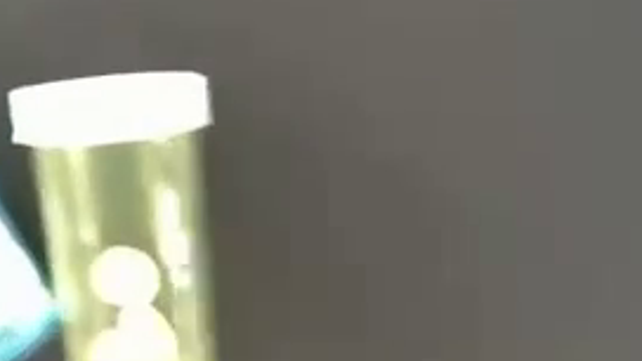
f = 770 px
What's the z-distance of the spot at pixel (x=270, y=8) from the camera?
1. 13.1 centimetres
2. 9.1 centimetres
1
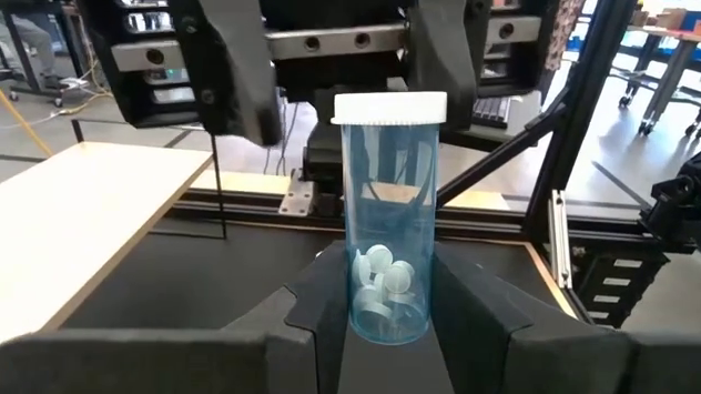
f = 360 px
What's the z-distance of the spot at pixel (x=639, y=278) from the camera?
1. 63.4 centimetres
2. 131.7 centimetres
1
